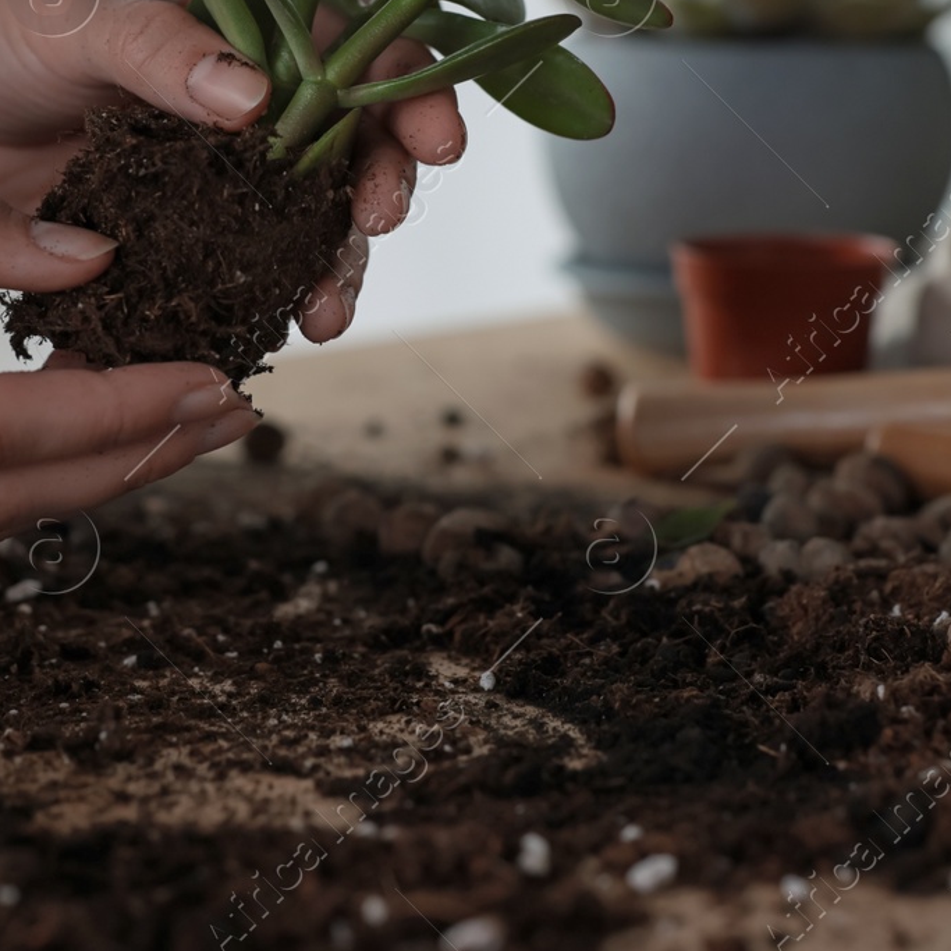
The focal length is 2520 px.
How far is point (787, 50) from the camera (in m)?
0.70
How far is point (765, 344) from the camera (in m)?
0.66
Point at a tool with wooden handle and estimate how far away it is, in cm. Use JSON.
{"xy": [876, 403], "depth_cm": 61.1}
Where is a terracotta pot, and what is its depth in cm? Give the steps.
Position in the image: (780, 302)
Edges: (682, 313), (877, 291)
Span in the image = √((877 - 682)² + (313 - 291)²) = 196 px
Real span ≈ 5.1 cm
Distance = focal length × real span / span in the image = 2520 × 5.1 / 196 = 65.6 cm
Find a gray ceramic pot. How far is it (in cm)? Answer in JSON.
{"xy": [744, 158], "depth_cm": 70.5}
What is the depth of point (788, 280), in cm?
65.0
